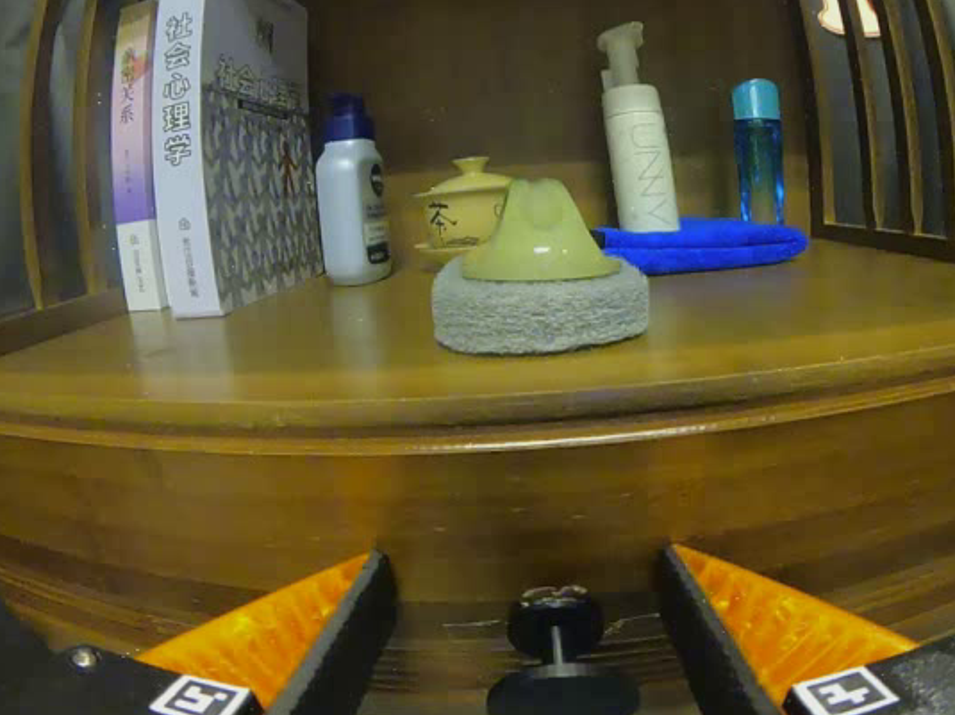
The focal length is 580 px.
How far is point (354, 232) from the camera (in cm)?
33.8
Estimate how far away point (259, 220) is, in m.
0.33
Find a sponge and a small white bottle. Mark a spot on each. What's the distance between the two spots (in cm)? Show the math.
Sponge: at (532, 316), depth: about 18.5 cm
Small white bottle: at (350, 170), depth: about 32.9 cm
Offset across the image: about 14.5 cm
Depth offset = 32.9 - 18.5 = 14.4 cm
Straight-line distance = sqrt(offset across the image^2 + depth offset^2) = sqrt(14.5^2 + 14.4^2) = 20.4 cm
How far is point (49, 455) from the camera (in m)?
0.14
